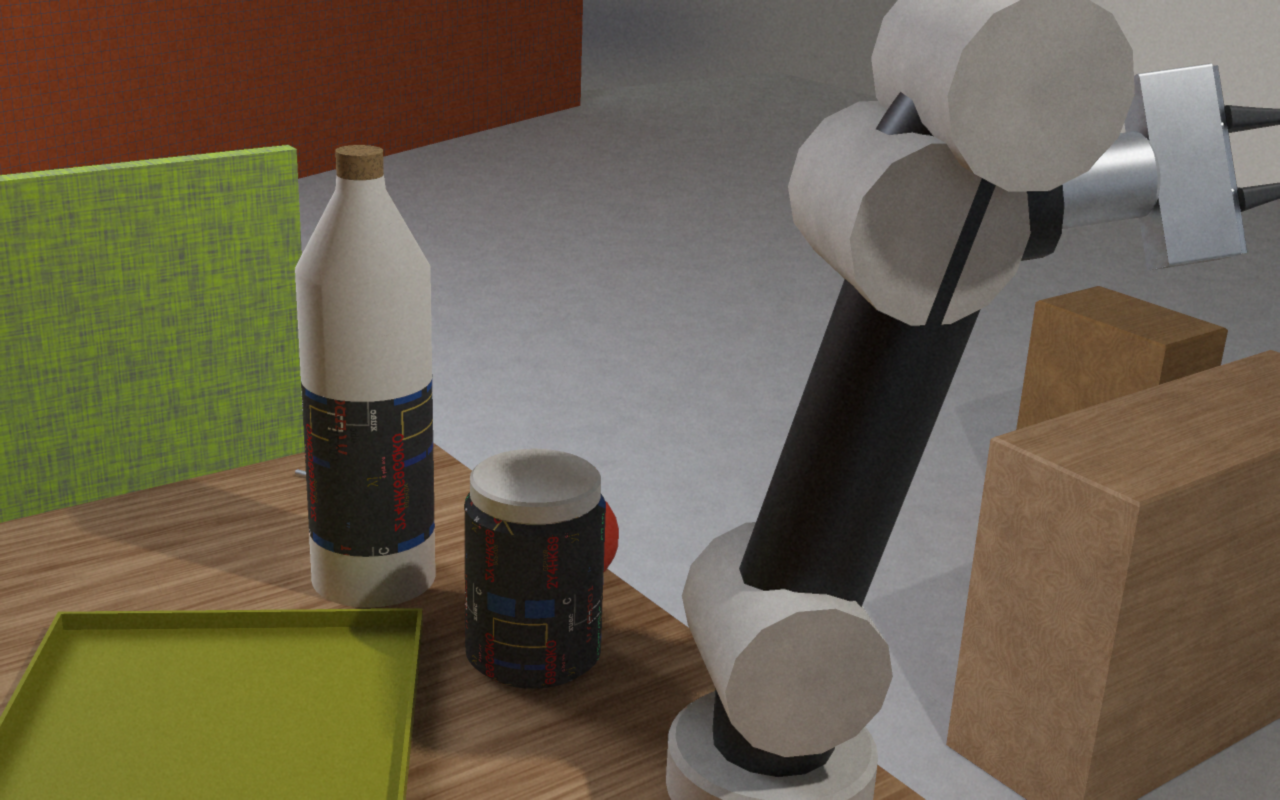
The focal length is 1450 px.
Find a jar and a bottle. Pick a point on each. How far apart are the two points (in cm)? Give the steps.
Jar: at (534, 567), depth ≈ 88.5 cm
Bottle: at (367, 393), depth ≈ 94.8 cm
Gap across the image ≈ 15.5 cm
Depth gap = 94.8 − 88.5 = 6.3 cm
Distance = √(gap across the image² + depth gap²) = √(15.5² + 6.3²) = 16.7 cm
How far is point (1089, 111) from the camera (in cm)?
66.4
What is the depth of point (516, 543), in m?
0.88
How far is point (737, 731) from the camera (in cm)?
79.5
